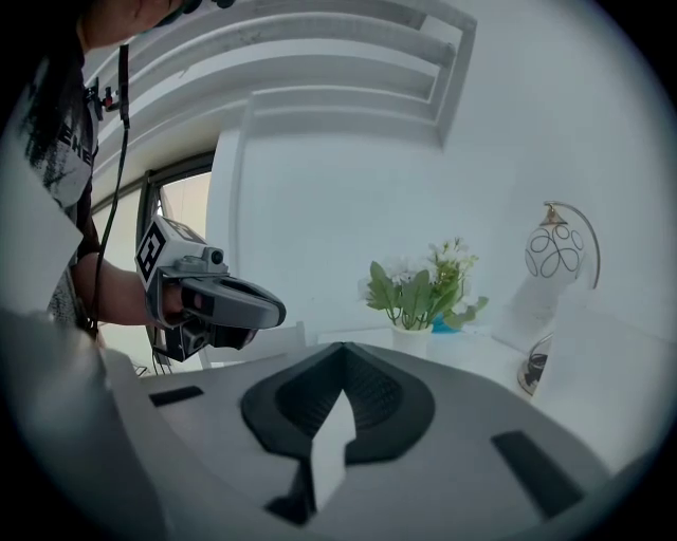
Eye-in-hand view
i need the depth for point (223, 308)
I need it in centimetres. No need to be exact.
13 cm
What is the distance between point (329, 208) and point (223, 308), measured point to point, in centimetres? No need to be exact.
52 cm
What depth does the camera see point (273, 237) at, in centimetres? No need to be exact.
57 cm
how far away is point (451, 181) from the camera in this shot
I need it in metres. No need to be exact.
0.62 m
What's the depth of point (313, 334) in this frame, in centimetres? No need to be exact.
59 cm
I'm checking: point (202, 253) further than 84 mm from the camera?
Yes
